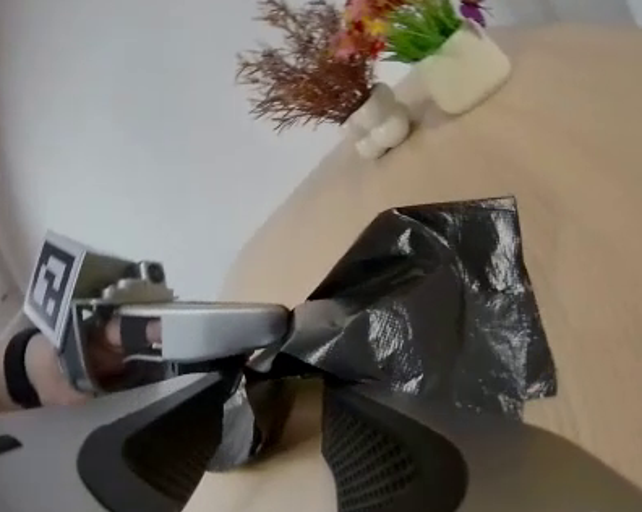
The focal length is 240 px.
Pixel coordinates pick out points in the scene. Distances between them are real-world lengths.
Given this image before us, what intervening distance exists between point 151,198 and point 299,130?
28.29 inches

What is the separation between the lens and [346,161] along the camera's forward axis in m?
0.543

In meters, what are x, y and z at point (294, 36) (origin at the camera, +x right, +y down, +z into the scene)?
(-0.023, -0.309, 0.274)

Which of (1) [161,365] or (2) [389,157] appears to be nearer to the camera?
(1) [161,365]

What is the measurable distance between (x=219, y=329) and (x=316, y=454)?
127 mm

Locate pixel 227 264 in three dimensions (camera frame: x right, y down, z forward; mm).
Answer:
(-455, 46, 1139)

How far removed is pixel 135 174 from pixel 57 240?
0.994 m

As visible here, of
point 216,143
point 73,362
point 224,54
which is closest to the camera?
point 73,362

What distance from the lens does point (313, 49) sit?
27.3cm

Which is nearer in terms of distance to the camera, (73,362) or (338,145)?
(73,362)

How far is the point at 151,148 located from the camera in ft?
2.461

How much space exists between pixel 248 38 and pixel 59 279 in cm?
78.1

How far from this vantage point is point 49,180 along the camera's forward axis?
2.624ft

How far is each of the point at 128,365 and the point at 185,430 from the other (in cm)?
9.0

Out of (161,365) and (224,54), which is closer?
(161,365)

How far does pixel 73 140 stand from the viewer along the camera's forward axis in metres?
0.682

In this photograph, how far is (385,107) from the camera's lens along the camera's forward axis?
328mm

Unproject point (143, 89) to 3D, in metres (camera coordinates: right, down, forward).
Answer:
(-0.591, -0.591, 0.604)

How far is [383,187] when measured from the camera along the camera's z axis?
0.332m

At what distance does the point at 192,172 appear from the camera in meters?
0.823

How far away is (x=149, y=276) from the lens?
0.165 metres

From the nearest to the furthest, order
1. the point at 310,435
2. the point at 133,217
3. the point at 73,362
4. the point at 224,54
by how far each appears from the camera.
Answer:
1. the point at 73,362
2. the point at 310,435
3. the point at 224,54
4. the point at 133,217

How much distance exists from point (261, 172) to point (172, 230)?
561 mm
